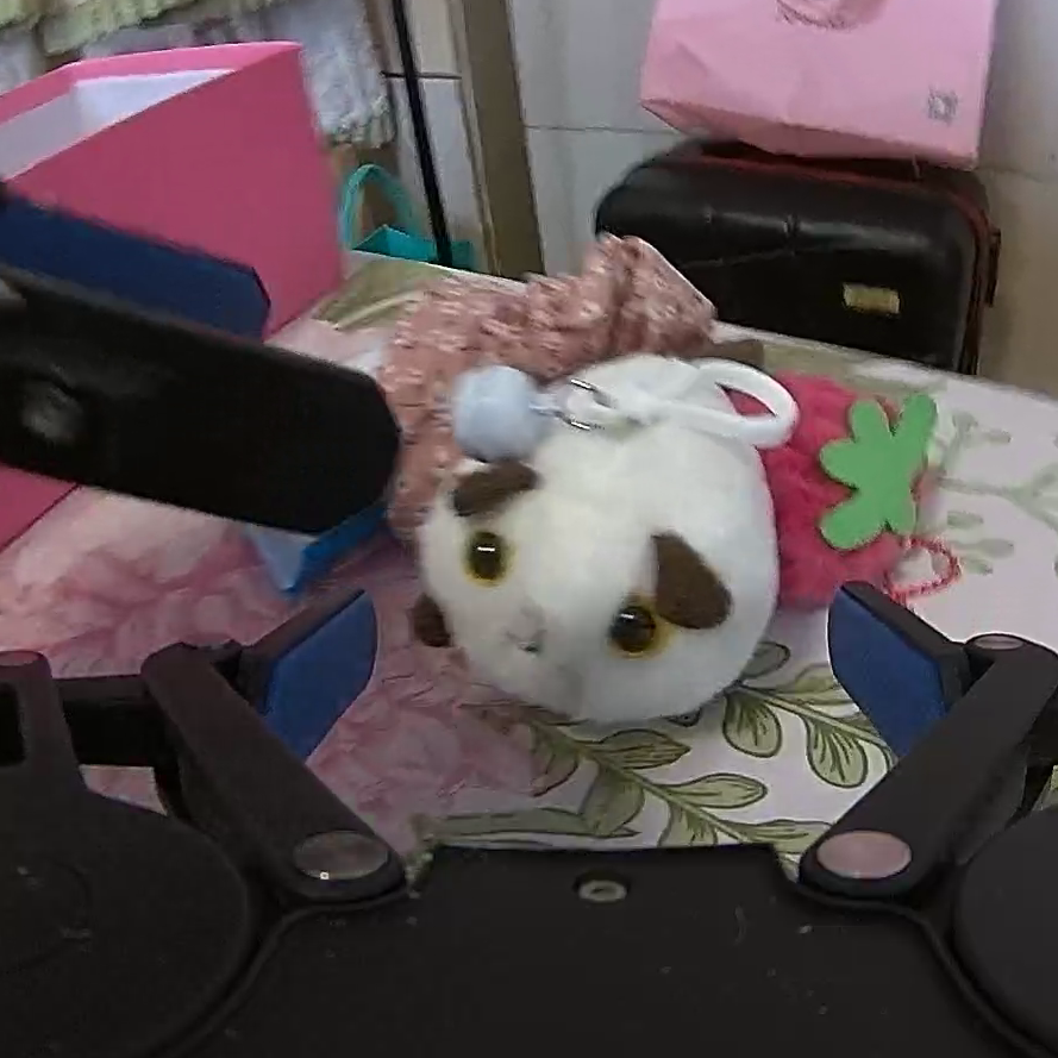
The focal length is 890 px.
the way the green leaf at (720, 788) has to move sideways to be horizontally centred in the shot: left.
For the green leaf versus the white cat plush in the camera frame, the vertical direction is down.
